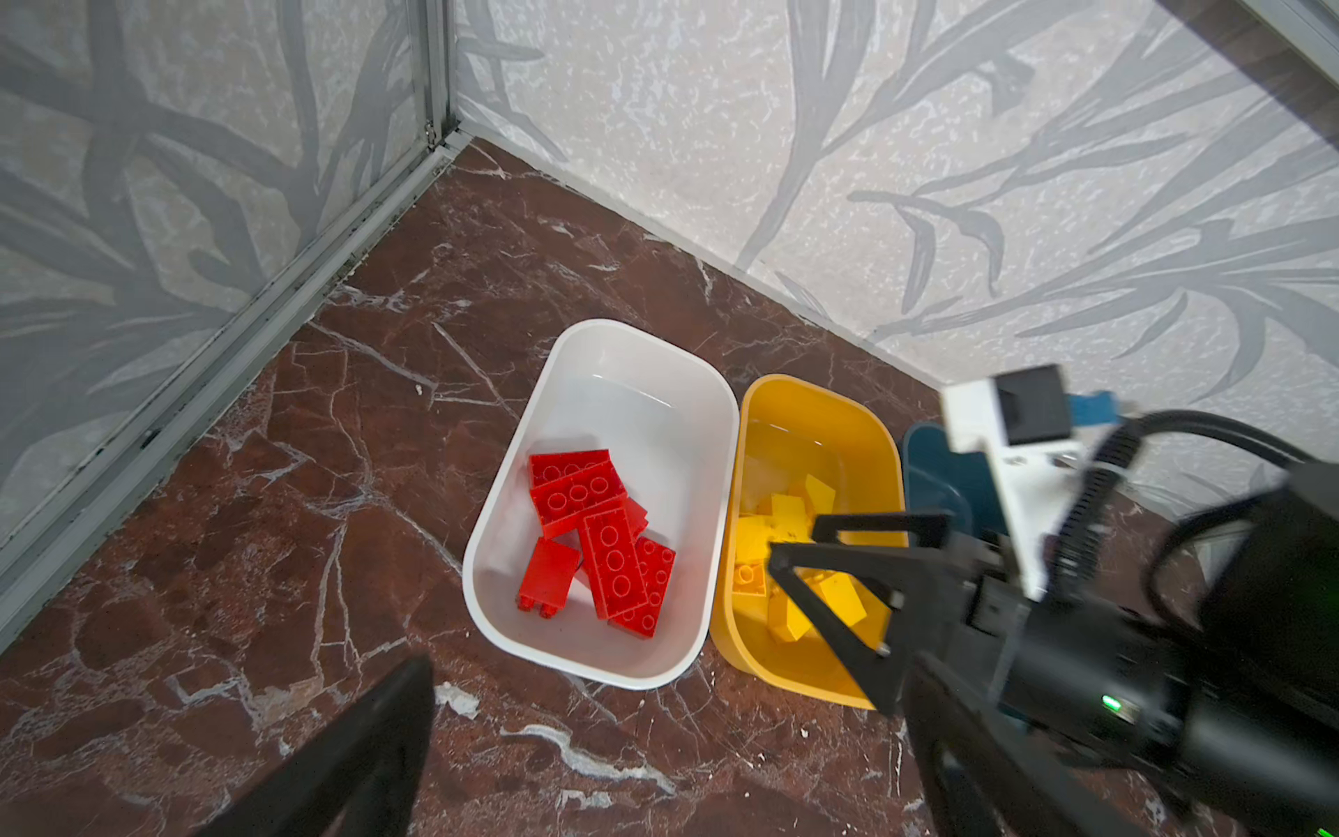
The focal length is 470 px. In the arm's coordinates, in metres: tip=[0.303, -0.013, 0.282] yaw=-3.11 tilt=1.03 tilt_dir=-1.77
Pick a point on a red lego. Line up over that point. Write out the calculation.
Red lego: pixel (551, 570)
Going straight down, the gripper lands at: (514, 703)
Error right in the image: about 0.009 m
Error up in the image: about 0.076 m
Image right, in the arm's axes = (cos(yaw), sin(yaw)) = (cos(-3.11), sin(-3.11)) = (-1.000, -0.032)
Image up, in the arm's axes = (-sin(yaw), cos(yaw)) = (0.032, -1.000)
Move = error right * image right + error up * image up = 0.009 * (-1.000, -0.032) + 0.076 * (0.032, -1.000) = (-0.007, -0.076) m
Target = tip + move = (0.303, -0.013) + (-0.007, -0.076) = (0.296, -0.089) m
Distance to move = sqrt((-0.007)^2 + (-0.076)^2) = 0.076 m
Lined up before moving (within 0.02 m)? 0.076 >= 0.02, so no
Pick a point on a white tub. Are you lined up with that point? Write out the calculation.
White tub: pixel (630, 396)
Going straight down, the gripper lands at: (514, 703)
Error right in the image: about 0.068 m
Error up in the image: about 0.235 m
Image right, in the arm's axes = (cos(yaw), sin(yaw)) = (cos(-3.11), sin(-3.11)) = (-1.000, -0.032)
Image up, in the arm's axes = (-sin(yaw), cos(yaw)) = (0.032, -1.000)
Move = error right * image right + error up * image up = 0.068 * (-1.000, -0.032) + 0.235 * (0.032, -1.000) = (-0.060, -0.237) m
Target = tip + move = (0.303, -0.013) + (-0.060, -0.237) = (0.243, -0.250) m
Distance to move = sqrt((-0.060)^2 + (-0.237)^2) = 0.244 m
Lined up (within 0.02 m)? 0.244 >= 0.02, so no
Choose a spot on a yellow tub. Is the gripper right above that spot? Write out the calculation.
Yellow tub: pixel (806, 431)
Going straight down, the gripper lands at: (514, 703)
Error right in the image: about 0.251 m
Error up in the image: about 0.225 m
Image right, in the arm's axes = (cos(yaw), sin(yaw)) = (cos(-3.11), sin(-3.11)) = (-1.000, -0.032)
Image up, in the arm's axes = (-sin(yaw), cos(yaw)) = (0.032, -1.000)
Move = error right * image right + error up * image up = 0.251 * (-1.000, -0.032) + 0.225 * (0.032, -1.000) = (-0.244, -0.233) m
Target = tip + move = (0.303, -0.013) + (-0.244, -0.233) = (0.059, -0.246) m
Distance to move = sqrt((-0.244)^2 + (-0.233)^2) = 0.337 m
Lined up (within 0.02 m)? 0.337 >= 0.02, so no
